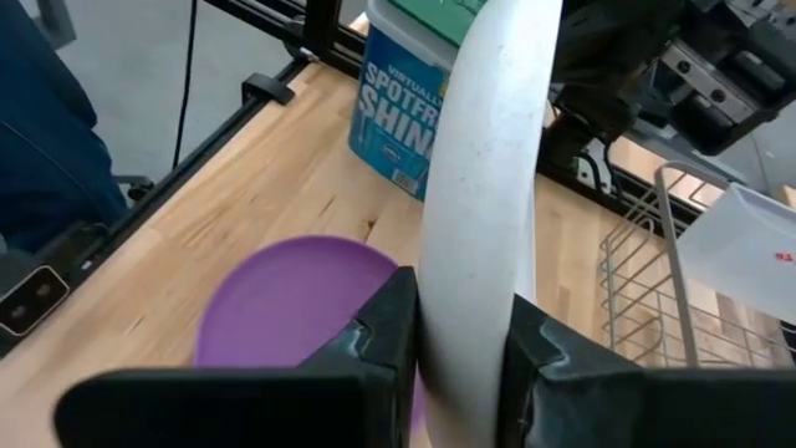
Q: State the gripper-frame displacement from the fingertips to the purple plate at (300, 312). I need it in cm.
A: left: 9.8cm / down: 14.2cm / forward: 21.2cm
